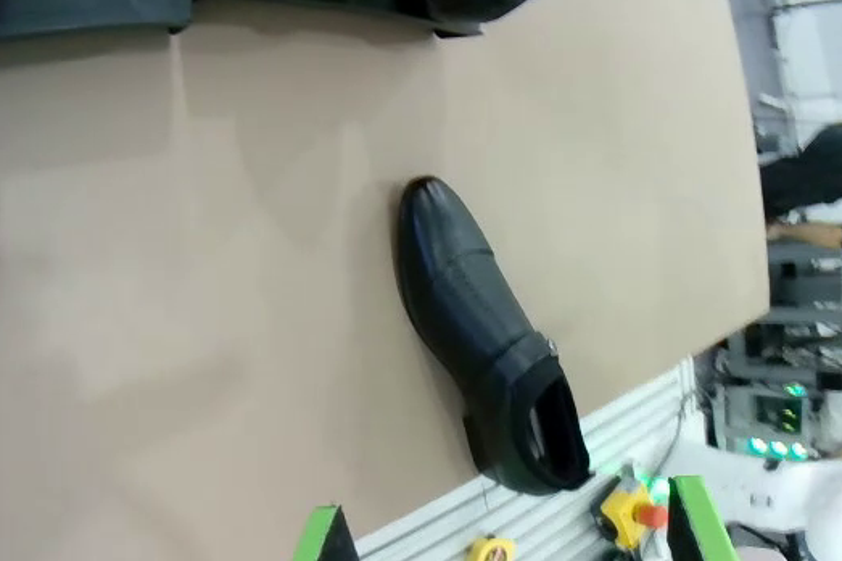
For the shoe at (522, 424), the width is 2.9 inches.
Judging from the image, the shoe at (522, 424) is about 10.5 inches long.
